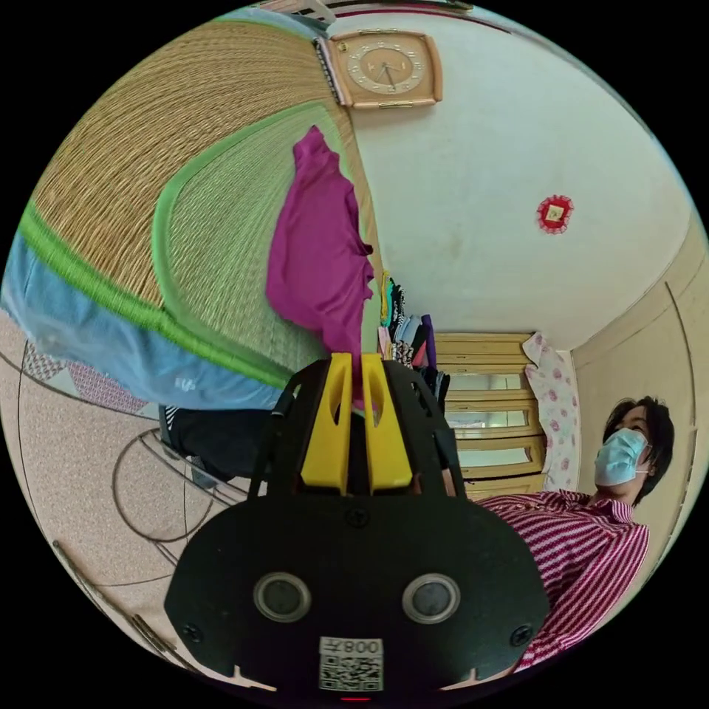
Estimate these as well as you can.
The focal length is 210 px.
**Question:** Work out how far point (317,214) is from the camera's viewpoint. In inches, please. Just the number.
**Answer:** 16.4

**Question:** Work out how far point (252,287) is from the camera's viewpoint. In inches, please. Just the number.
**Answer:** 9.1

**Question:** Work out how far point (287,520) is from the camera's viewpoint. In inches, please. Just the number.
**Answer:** 1.8

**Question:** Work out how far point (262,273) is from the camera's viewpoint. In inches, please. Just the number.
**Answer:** 10.0

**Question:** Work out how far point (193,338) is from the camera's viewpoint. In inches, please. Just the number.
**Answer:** 6.0

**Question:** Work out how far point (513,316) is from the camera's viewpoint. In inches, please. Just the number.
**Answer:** 76.5

